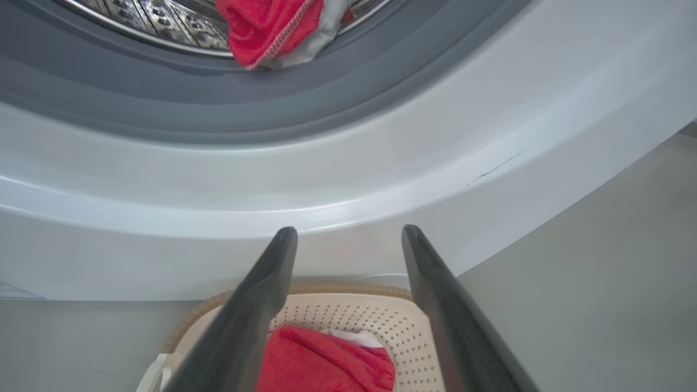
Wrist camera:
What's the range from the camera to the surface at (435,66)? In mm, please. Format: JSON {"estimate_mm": 126}
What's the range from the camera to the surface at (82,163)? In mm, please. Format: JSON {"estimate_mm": 157}
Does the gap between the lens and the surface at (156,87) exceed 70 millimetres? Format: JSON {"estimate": true}
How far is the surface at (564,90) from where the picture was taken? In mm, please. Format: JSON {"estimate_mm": 140}
